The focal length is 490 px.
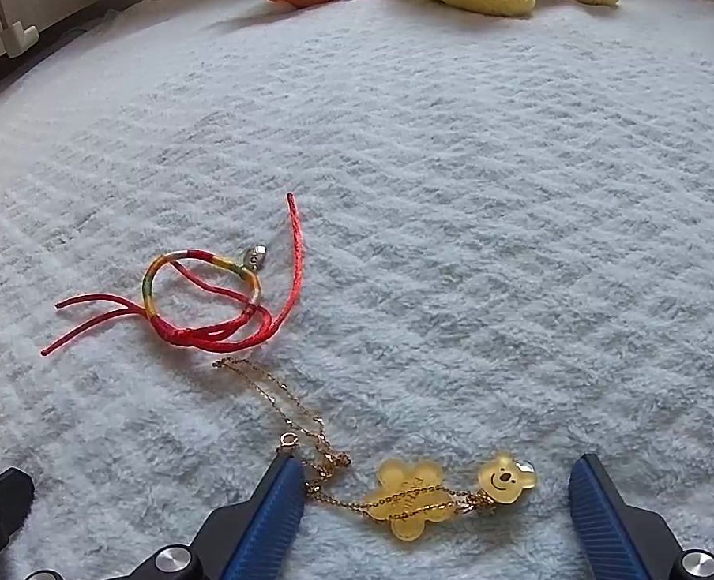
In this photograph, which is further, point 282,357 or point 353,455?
point 282,357

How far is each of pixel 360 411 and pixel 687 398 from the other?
9.2cm

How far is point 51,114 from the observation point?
0.40 metres

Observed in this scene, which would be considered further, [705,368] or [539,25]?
[539,25]

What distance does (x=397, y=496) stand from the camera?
0.350 feet

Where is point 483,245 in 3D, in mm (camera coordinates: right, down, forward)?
(43, -16, 163)

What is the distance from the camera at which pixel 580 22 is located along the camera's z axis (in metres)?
0.37

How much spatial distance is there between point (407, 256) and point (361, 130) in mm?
98

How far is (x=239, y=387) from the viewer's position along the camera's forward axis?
137 millimetres

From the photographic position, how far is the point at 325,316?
0.496 ft

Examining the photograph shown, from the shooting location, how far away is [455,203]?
183 mm

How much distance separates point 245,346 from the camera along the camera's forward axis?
14.2 centimetres

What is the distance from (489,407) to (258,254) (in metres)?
0.10

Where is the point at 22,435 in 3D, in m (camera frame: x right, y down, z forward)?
(-0.121, 0.045, 0.137)

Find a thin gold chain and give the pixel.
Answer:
(283, 415)

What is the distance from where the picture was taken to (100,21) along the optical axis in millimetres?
826

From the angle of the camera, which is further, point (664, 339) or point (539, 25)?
point (539, 25)

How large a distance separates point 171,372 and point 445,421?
86mm
